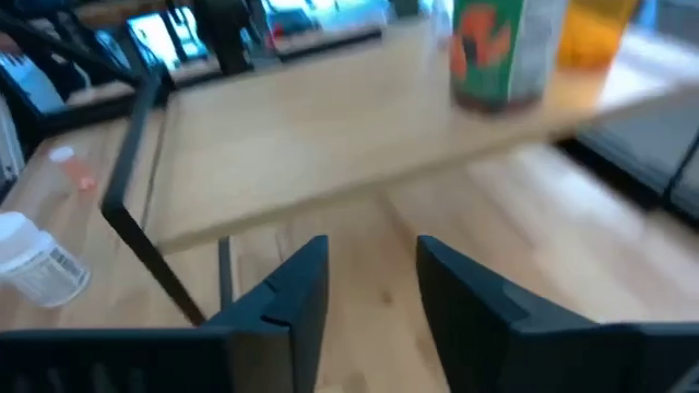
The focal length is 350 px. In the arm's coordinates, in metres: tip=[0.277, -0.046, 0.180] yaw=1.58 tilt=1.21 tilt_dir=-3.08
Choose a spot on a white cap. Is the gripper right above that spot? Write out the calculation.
White cap: pixel (20, 233)
Spot straight below the gripper: below the image
Offset right in the image ≈ -0.315 m
Offset up in the image ≈ 0.139 m
Image right, in the arm's axes = (cos(yaw), sin(yaw)) = (cos(1.58), sin(1.58)) = (-0.009, 1.000)
Image up, in the arm's axes = (-sin(yaw), cos(yaw)) = (-1.000, -0.009)
Move = offset right × image right + offset up × image up = -0.315 × (-0.009, 1.000) + 0.139 × (-1.000, -0.009) = (-0.136, -0.316) m
Target = tip + move = (0.277, -0.046) + (-0.136, -0.316) = (0.141, -0.362) m
Length of the move = √((-0.136)² + (-0.316)²) = 0.344 m
Lined up (within 0.02 m)? 0.344 ≥ 0.02, so no
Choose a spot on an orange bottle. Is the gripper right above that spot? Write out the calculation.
Orange bottle: pixel (597, 18)
Spot straight below the gripper: below the image
Offset right in the image ≈ 0.162 m
Offset up in the image ≈ 0.187 m
Image right, in the arm's axes = (cos(yaw), sin(yaw)) = (cos(1.58), sin(1.58)) = (-0.009, 1.000)
Image up, in the arm's axes = (-sin(yaw), cos(yaw)) = (-1.000, -0.009)
Move = offset right × image right + offset up × image up = 0.162 × (-0.009, 1.000) + 0.187 × (-1.000, -0.009) = (-0.188, 0.160) m
Target = tip + move = (0.277, -0.046) + (-0.188, 0.160) = (0.089, 0.114) m
Length of the move = √((-0.188)² + 0.160²) = 0.247 m
Lined up (within 0.02 m)? 0.247 ≥ 0.02, so no
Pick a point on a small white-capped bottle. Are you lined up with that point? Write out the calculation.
Small white-capped bottle: pixel (42, 269)
Spot straight below the gripper: below the image
Offset right in the image ≈ -0.314 m
Offset up in the image ≈ 0.127 m
Image right, in the arm's axes = (cos(yaw), sin(yaw)) = (cos(1.58), sin(1.58)) = (-0.009, 1.000)
Image up, in the arm's axes = (-sin(yaw), cos(yaw)) = (-1.000, -0.009)
Move = offset right × image right + offset up × image up = -0.314 × (-0.009, 1.000) + 0.127 × (-1.000, -0.009) = (-0.124, -0.315) m
Target = tip + move = (0.277, -0.046) + (-0.124, -0.315) = (0.153, -0.361) m
Length of the move = √((-0.124)² + (-0.315)²) = 0.339 m
Lined up (within 0.02 m)? 0.339 ≥ 0.02, so no
